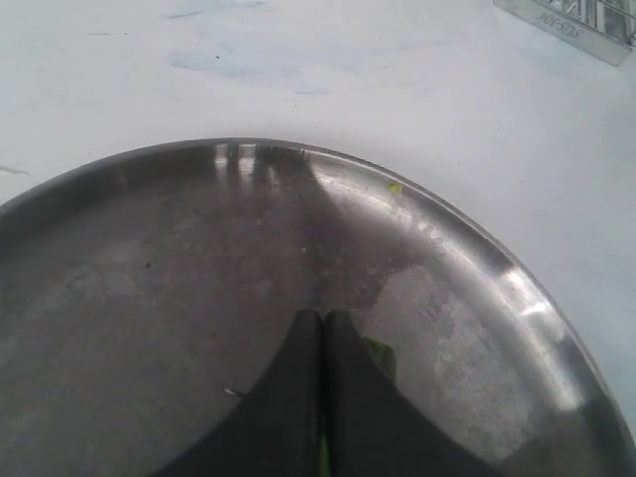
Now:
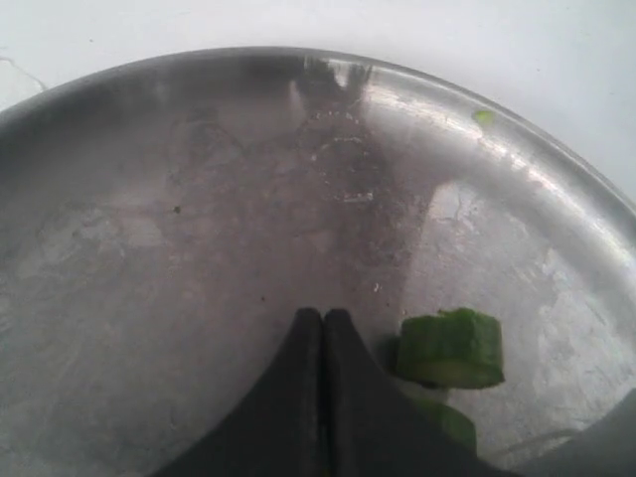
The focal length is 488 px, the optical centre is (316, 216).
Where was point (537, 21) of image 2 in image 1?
[448, 107]
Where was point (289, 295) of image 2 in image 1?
[235, 331]
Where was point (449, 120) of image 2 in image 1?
[369, 190]
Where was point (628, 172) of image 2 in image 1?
[519, 229]
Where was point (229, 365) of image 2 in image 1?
[185, 386]
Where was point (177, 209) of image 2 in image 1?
[148, 265]
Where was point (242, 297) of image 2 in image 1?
[198, 333]
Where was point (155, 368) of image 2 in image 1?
[127, 388]
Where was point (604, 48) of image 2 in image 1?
[505, 127]
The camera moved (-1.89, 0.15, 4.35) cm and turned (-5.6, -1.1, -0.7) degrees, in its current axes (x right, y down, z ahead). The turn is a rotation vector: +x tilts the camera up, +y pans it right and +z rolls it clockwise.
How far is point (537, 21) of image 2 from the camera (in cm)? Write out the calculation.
Match in image 1: (448, 107)
Lens distortion: small
With the camera's turn undone = (448, 107) rotated by (5.6, 1.1, 0.7) degrees = (464, 57)
Shift in x = 464 − 537 = -73 px
Pixels from centre = 464 − 316 = 148 px
Depth = (focal length × move right − pixels from centre × move ahead) / shift = (488 × (-1.89) − 148 × 4.35) / (-73) = (-922.32 − 643.8) / (-73) = -1566.12 / (-73) = 21.5 cm
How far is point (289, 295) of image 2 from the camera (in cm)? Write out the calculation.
Match in image 1: (235, 331)
Lens distortion: small
With the camera's turn undone = (235, 331) rotated by (5.6, 1.1, 0.7) degrees = (245, 280)
Shift in x = 245 − 289 = -44 px
Pixels from centre = 245 − 316 = -71 px
Depth = (focal length × move right − pixels from centre × move ahead) / shift = (488 × (-1.89) − (-71) × 4.35) / (-44) = (-922.32 − (-308.85)) / (-44) = -613.47 / (-44) = 13.9 cm
